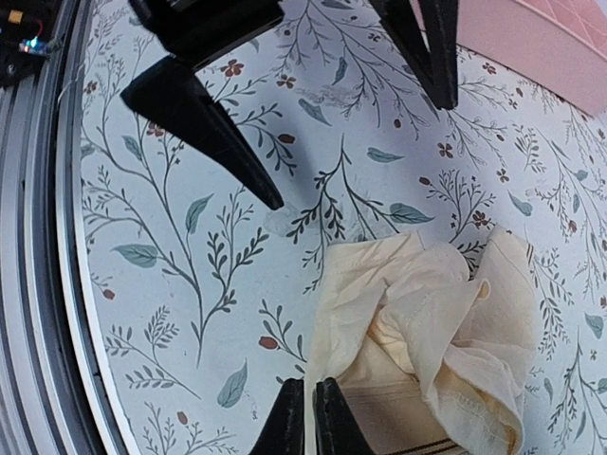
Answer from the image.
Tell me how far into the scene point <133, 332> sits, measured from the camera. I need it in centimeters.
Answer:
16.7 cm
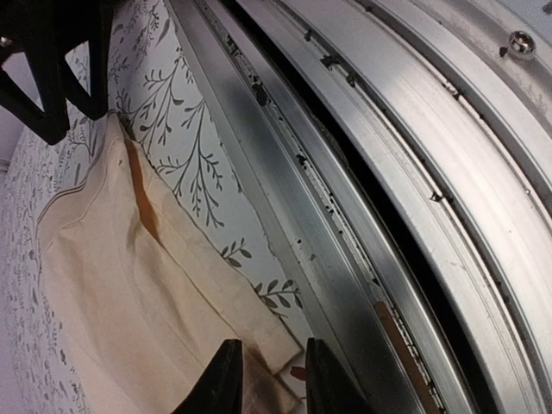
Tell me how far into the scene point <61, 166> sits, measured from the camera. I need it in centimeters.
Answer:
26.5 cm
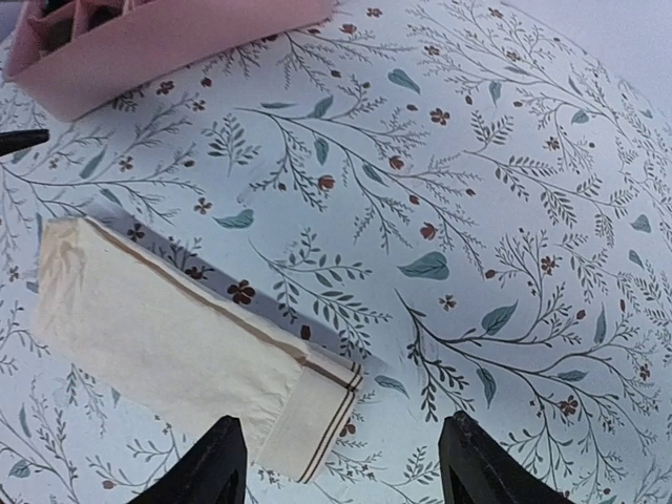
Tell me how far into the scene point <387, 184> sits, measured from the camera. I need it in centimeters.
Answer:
24.6 cm
